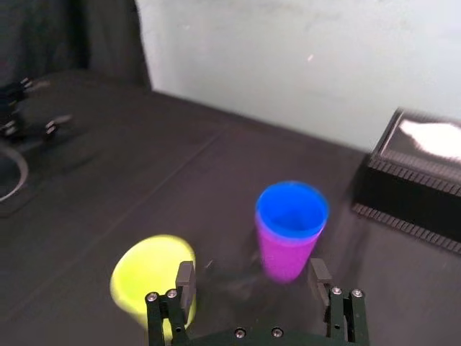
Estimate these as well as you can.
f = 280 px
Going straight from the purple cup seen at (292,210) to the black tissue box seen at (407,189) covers 5.2 in.
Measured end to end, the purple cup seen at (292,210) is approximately 3.8 in.
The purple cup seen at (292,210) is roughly 2.3 in across.
